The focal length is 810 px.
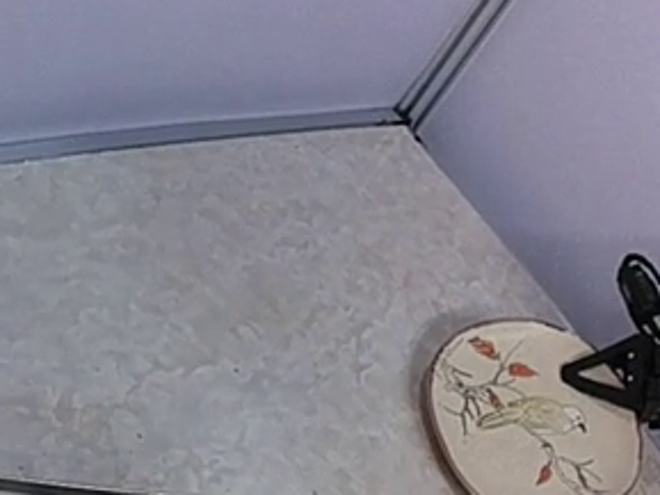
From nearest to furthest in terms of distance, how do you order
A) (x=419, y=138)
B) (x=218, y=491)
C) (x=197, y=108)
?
1. (x=218, y=491)
2. (x=197, y=108)
3. (x=419, y=138)

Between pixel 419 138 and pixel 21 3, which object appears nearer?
pixel 21 3

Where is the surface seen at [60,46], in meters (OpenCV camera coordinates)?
(-0.205, -0.158, 0.588)

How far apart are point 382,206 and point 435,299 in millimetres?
119

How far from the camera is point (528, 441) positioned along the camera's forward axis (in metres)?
0.644

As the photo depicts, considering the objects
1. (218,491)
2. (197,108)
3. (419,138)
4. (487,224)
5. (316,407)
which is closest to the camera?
(218,491)

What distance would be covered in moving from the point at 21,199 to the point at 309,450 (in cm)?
28.4

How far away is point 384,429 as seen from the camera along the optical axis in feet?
1.999

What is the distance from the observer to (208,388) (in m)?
0.550

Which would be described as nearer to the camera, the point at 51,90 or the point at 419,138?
the point at 51,90

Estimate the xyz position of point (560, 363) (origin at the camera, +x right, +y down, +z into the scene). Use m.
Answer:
(0.210, 0.102, 0.706)

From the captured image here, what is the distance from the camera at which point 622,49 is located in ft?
2.754

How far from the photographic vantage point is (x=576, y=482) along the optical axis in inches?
24.78

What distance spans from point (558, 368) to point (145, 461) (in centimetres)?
39.1

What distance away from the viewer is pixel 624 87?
84.5 cm

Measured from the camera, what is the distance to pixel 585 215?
0.903 metres

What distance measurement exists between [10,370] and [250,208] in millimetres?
289

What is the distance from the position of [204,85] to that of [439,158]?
0.382 m

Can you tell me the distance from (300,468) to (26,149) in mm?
334

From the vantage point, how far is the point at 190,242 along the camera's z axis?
0.641 m

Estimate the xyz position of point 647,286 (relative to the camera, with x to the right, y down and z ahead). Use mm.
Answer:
(295, 33, 712)

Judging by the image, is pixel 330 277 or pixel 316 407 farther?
pixel 330 277

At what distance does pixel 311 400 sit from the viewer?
1.946 ft
